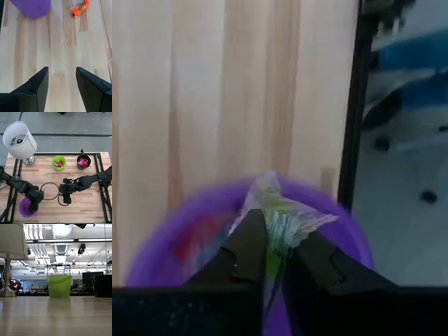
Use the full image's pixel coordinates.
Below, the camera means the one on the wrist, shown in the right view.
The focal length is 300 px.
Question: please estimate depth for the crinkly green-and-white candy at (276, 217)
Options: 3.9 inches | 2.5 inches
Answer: 3.9 inches

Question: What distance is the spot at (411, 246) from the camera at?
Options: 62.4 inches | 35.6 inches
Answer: 62.4 inches

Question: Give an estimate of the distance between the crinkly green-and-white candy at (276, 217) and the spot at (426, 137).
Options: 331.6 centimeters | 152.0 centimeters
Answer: 152.0 centimeters

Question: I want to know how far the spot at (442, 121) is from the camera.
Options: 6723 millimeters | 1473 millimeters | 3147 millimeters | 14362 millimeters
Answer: 1473 millimeters

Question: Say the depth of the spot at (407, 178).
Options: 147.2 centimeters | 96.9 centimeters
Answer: 147.2 centimeters

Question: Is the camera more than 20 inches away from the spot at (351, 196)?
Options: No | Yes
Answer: No

